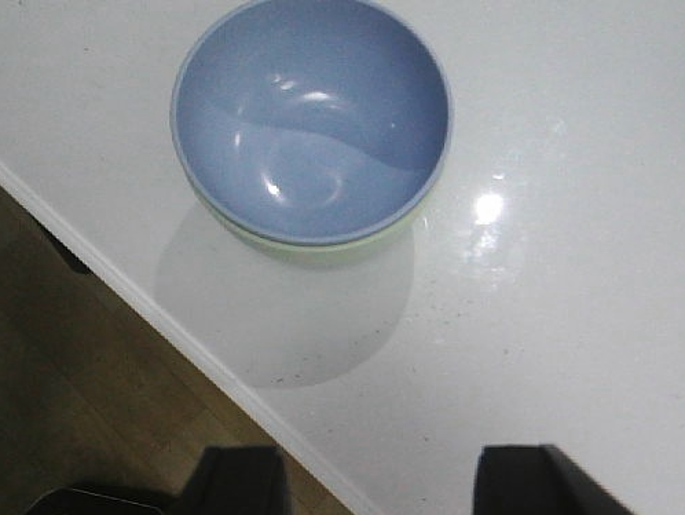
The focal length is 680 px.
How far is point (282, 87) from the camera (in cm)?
38.3
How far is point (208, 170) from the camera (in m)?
0.355
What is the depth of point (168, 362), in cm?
118.0
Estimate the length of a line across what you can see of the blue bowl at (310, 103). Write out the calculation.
Physical size ≈ 13.7 cm
Edges: (171, 123), (449, 123)
Apparent size = 449 - 171 = 278 px
